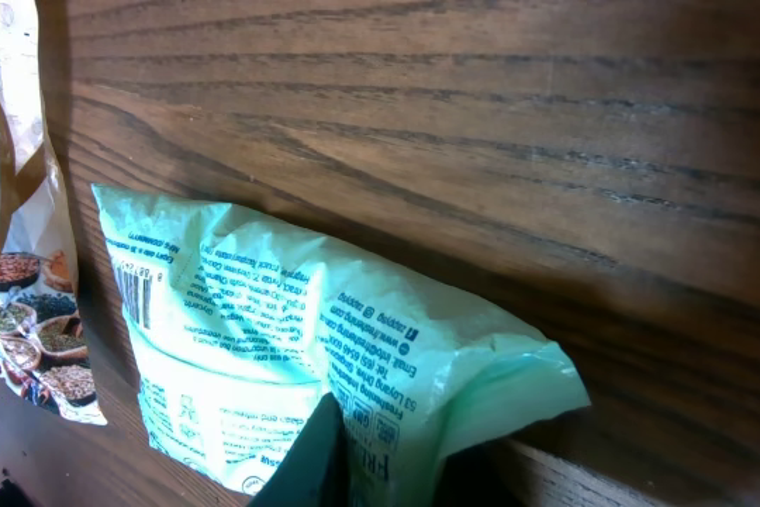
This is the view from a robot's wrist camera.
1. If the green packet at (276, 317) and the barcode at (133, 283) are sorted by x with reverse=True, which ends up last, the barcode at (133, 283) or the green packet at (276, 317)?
the barcode
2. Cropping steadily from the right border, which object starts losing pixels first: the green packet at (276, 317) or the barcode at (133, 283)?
the green packet
